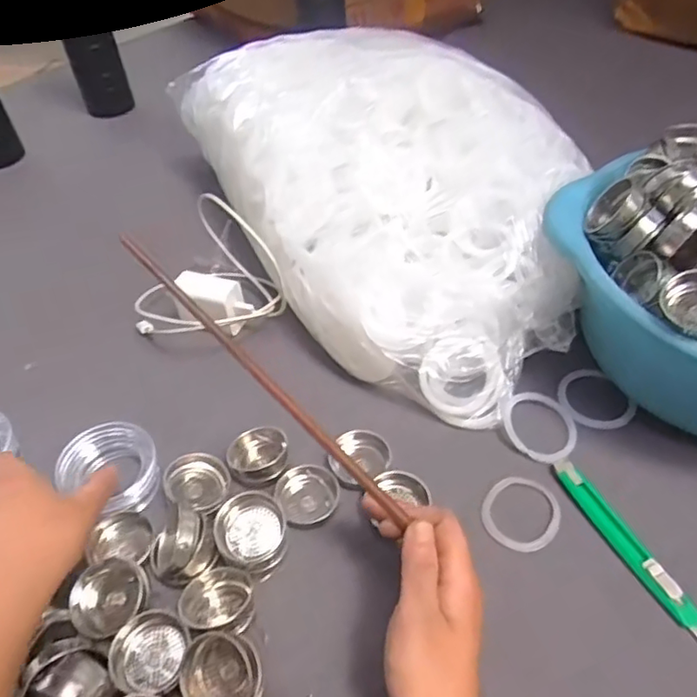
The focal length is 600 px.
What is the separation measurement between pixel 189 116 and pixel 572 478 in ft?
1.74

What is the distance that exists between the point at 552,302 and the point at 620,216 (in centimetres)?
8.0

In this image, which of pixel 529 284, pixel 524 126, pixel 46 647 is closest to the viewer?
pixel 46 647

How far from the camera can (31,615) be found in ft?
0.93

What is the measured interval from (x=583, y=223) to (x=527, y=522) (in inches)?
8.67

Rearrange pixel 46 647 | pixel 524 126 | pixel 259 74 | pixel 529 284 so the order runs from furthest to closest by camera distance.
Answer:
pixel 259 74 → pixel 524 126 → pixel 529 284 → pixel 46 647

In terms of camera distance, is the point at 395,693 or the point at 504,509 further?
the point at 504,509

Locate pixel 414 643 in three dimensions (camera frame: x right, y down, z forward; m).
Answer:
(0.033, 0.145, 0.295)

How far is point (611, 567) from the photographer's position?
0.39 meters

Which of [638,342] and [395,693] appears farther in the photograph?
[638,342]

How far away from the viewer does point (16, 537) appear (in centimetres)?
31.7

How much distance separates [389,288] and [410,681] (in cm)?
26.2

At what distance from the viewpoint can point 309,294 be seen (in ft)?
1.60

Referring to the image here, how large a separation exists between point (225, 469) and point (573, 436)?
263 mm

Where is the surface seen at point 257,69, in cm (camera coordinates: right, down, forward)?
(-8.8, -27.1, 58.3)

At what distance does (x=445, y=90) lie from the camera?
0.52 meters

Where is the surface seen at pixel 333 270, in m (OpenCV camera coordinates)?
(-0.012, -0.062, 0.481)

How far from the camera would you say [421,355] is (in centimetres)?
46.3

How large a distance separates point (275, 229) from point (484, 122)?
7.83 inches

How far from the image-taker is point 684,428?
43.3 cm

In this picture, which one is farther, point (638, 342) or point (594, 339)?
point (594, 339)

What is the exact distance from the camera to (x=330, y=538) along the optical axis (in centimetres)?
41.1

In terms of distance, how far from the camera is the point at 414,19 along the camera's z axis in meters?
0.93
